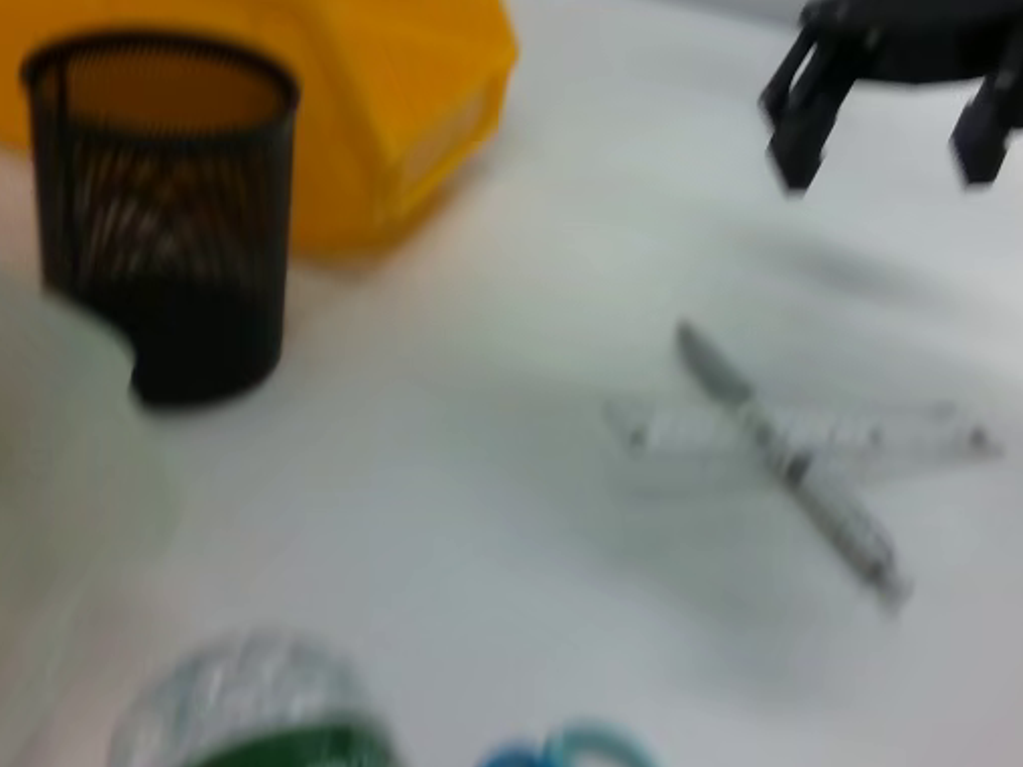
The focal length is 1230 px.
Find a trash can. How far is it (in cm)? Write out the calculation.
Position in the image: (182, 241)
Edges: (160, 33), (160, 404)
Span in pixels = 404 - 33 = 371 px
Physical span ~ 12.3 cm
Distance from the camera = focal length * physical span / span in pixels = 1230 * 12.3 / 371 = 40.8 cm
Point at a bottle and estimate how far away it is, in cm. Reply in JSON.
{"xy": [259, 749], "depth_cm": 22.3}
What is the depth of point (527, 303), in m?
0.497
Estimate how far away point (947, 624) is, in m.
0.381
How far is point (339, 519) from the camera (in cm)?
37.6
